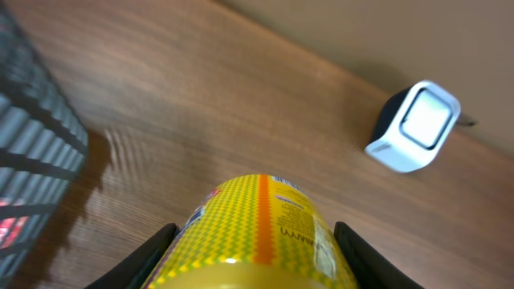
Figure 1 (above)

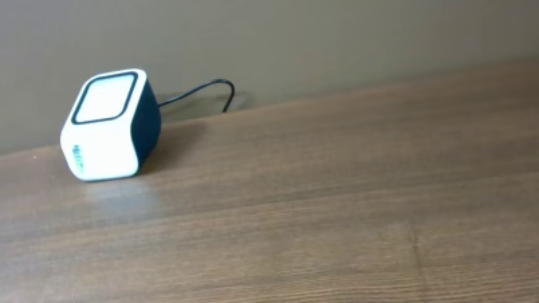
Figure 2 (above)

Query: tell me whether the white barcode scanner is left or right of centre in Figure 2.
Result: left
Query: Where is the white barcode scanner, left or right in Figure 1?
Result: right
